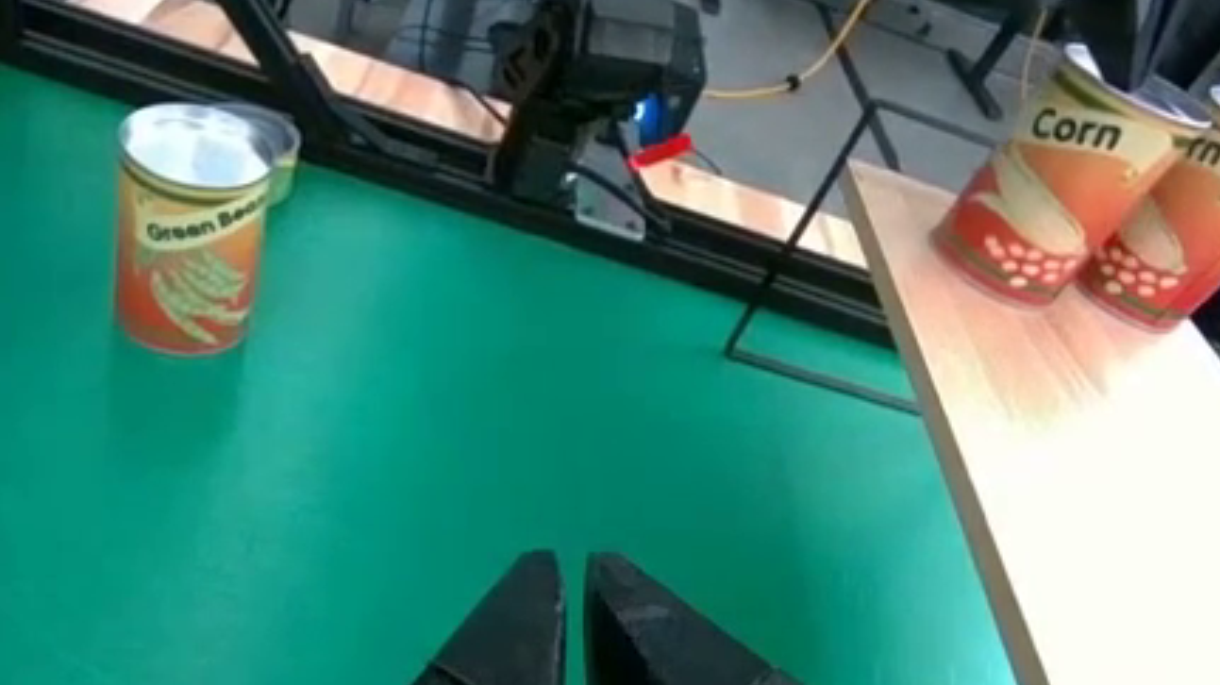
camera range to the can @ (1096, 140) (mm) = 402
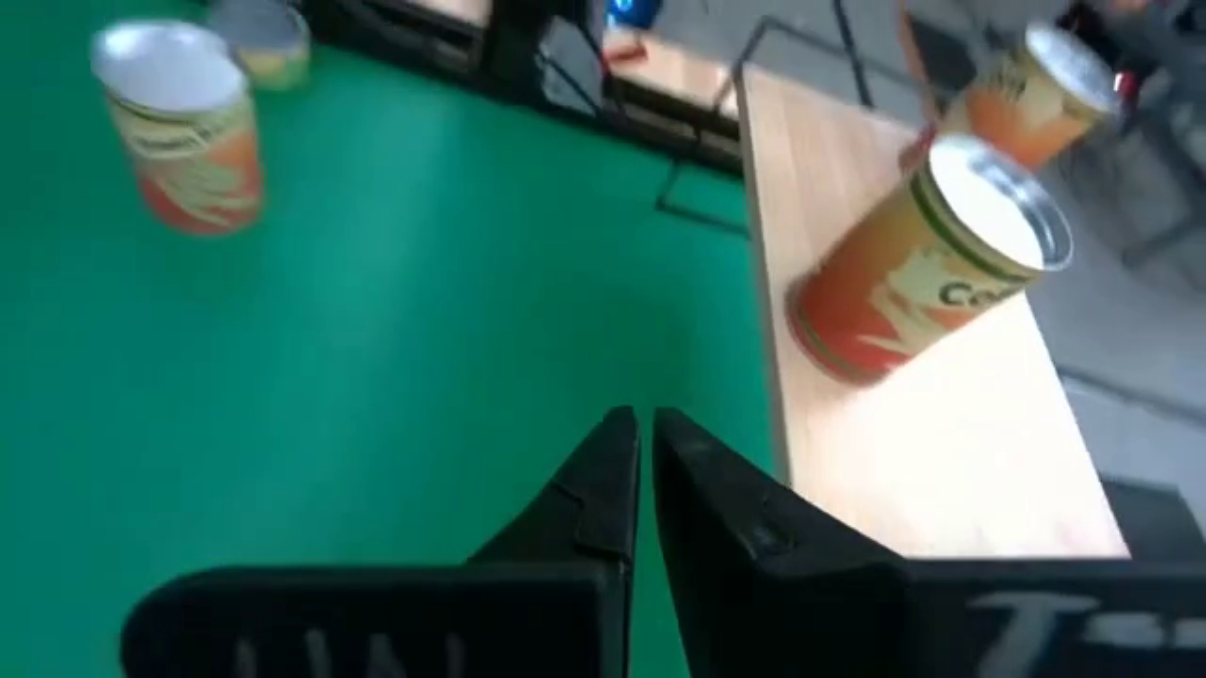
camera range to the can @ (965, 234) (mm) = 231
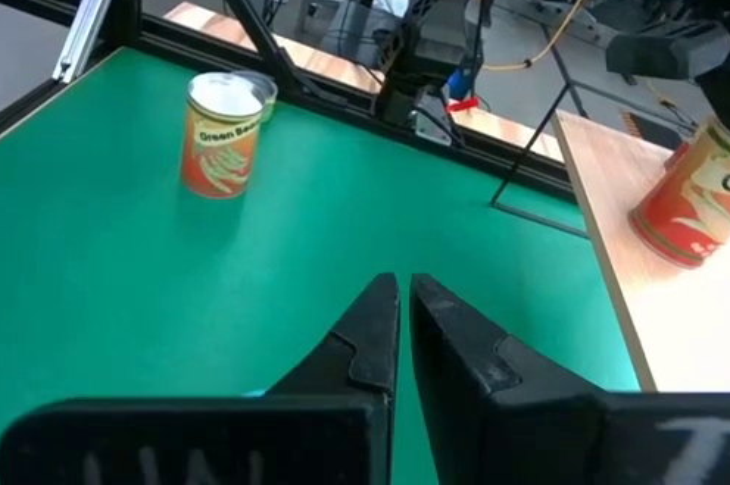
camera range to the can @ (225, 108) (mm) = 405
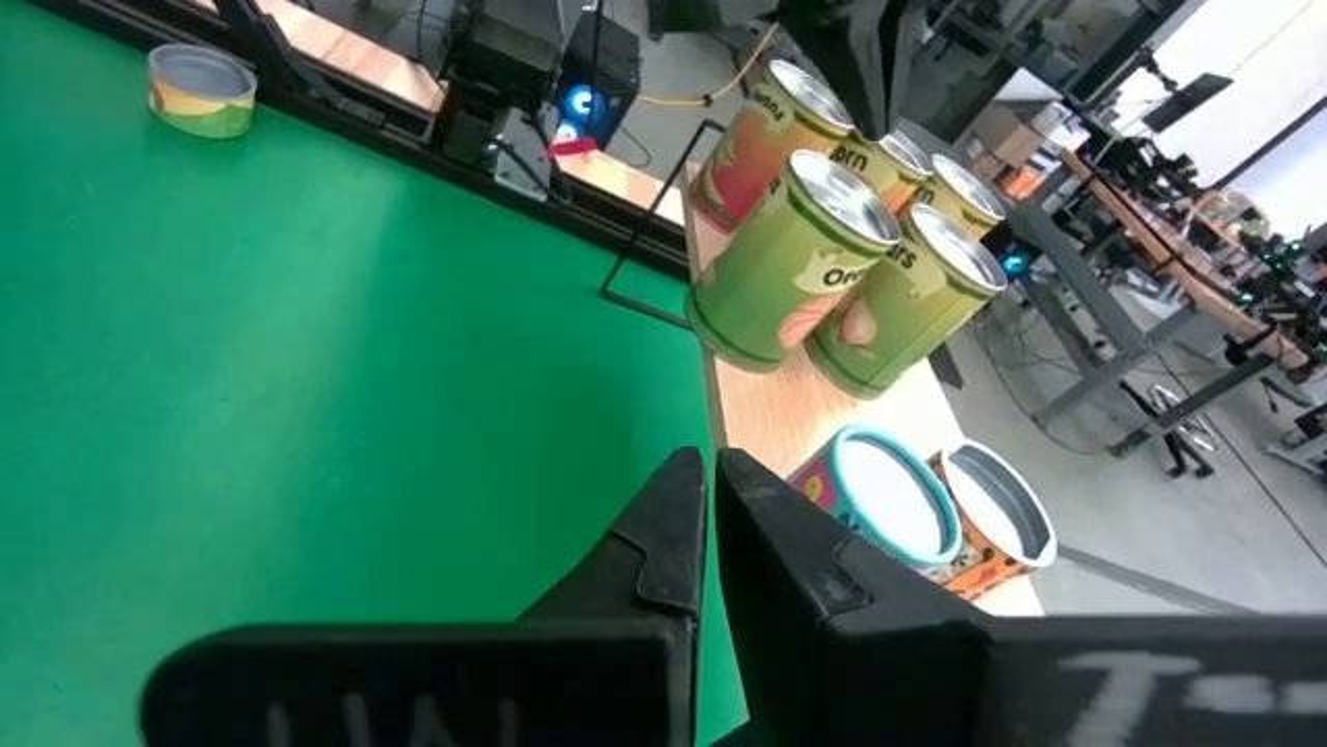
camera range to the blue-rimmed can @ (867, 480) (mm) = 267
